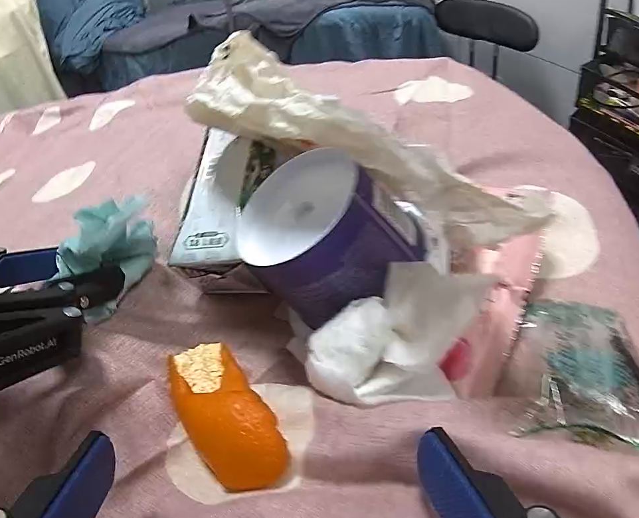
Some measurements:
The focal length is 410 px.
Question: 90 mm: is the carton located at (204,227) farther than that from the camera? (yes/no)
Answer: Yes.

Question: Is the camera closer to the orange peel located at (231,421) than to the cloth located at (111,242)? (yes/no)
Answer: Yes.

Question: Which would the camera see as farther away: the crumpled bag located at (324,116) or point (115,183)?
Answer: Point (115,183) is the farther one.

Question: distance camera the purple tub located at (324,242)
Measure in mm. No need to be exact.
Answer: Its depth is about 150 mm.

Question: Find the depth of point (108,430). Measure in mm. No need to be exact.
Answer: Its depth is about 133 mm.

